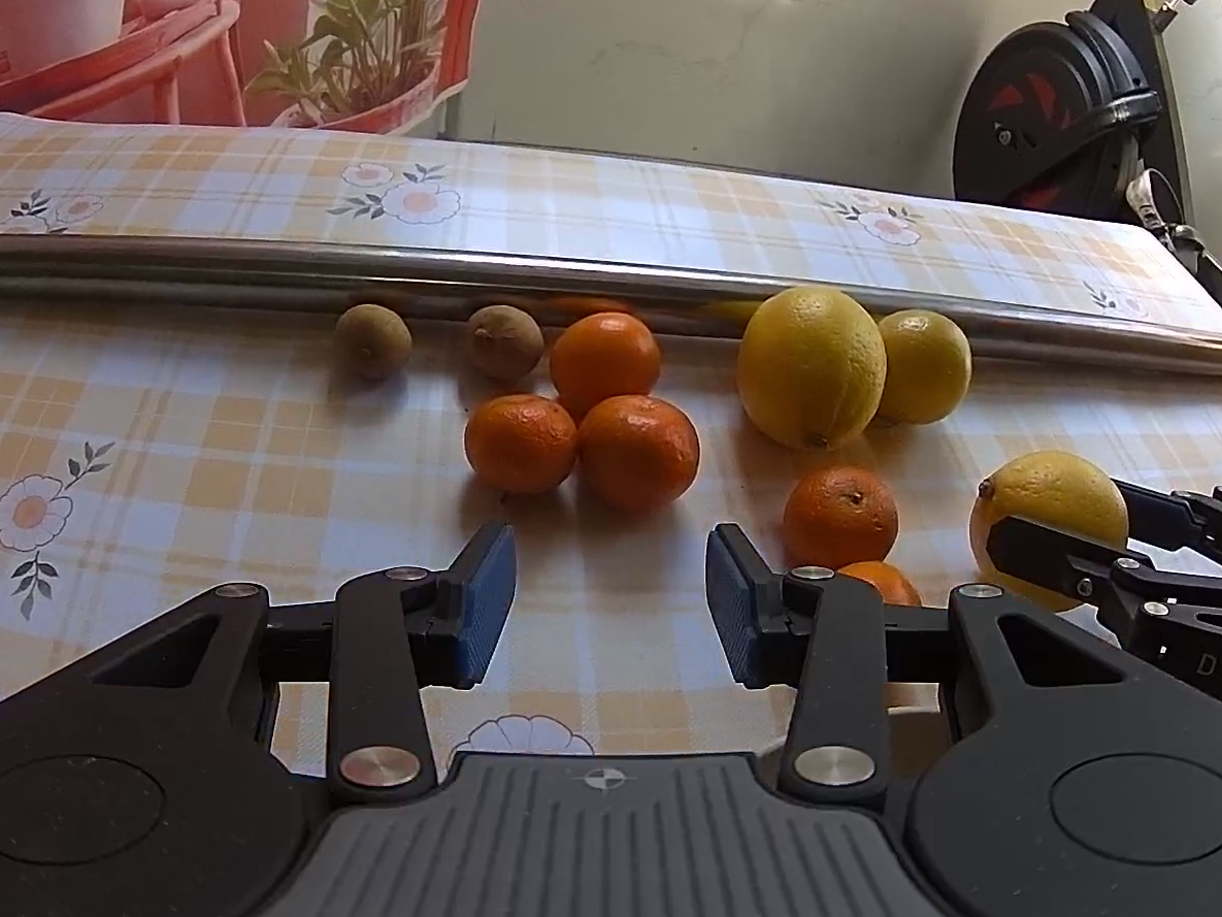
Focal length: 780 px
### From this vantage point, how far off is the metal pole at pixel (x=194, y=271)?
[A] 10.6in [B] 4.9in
A

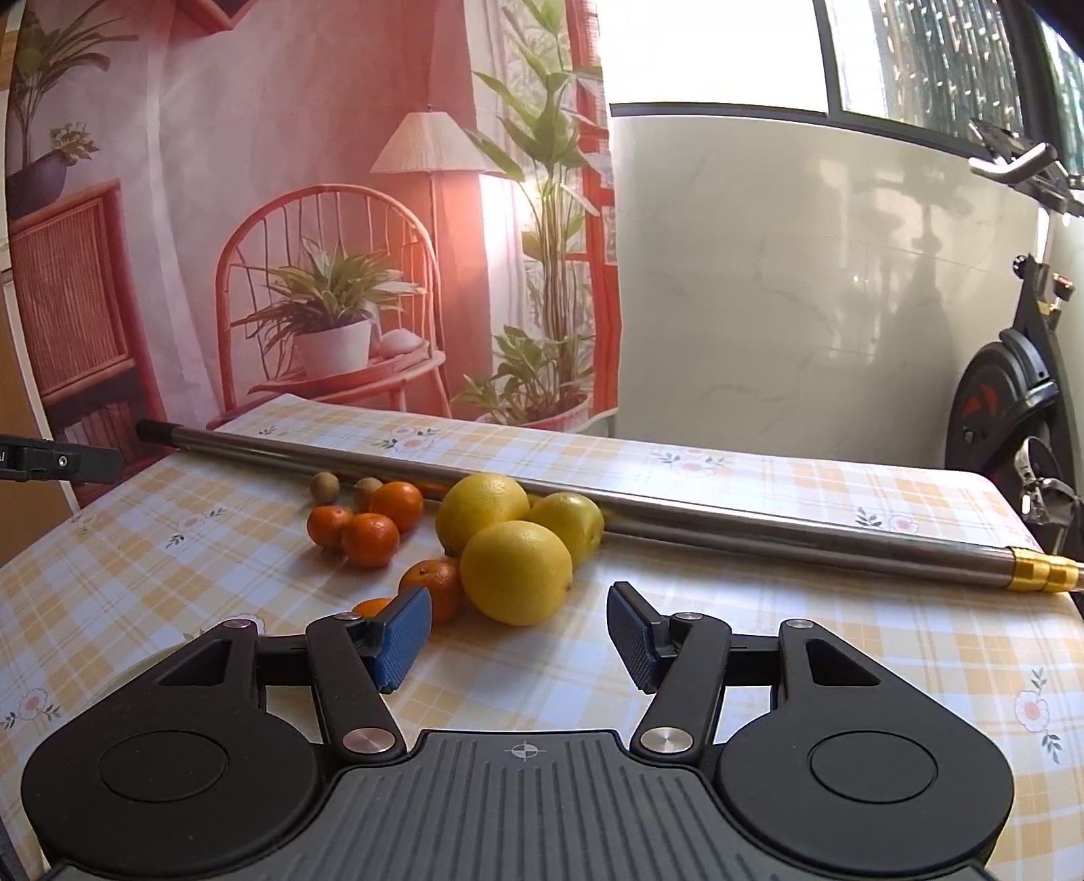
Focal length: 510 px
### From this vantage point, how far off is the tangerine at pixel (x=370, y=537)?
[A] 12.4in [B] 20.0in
A

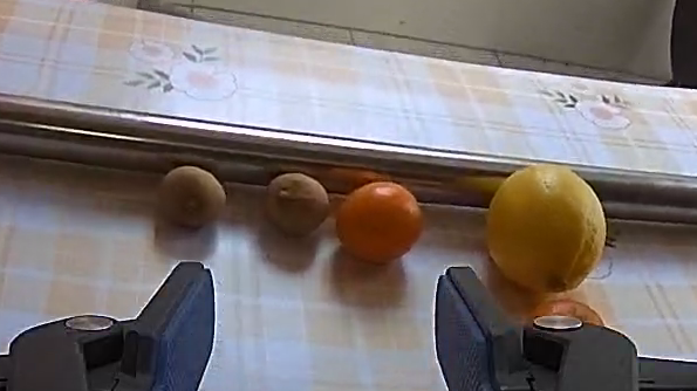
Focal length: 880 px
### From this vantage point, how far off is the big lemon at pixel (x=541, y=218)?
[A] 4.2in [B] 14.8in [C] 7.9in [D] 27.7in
B

